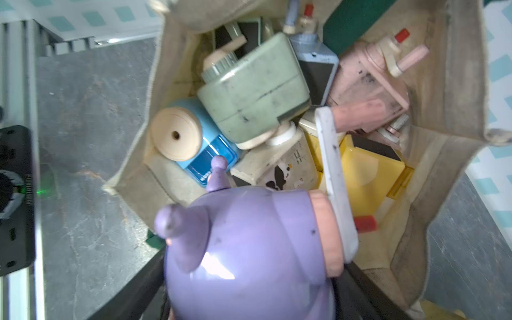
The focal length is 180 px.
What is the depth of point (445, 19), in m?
0.114
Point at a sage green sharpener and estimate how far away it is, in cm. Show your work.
Position in the image: (253, 95)
Edge pixels: (210, 115), (294, 53)
Size in pixels = sqrt((294 - 210)^2 + (115 - 53)^2) = 104 px
Physical size ≈ 7.8 cm
Depth = focal length * physical size / size in pixels = 180 * 7.8 / 104 = 13.5 cm
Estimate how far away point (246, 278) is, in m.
0.063
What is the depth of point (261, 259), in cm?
6.4
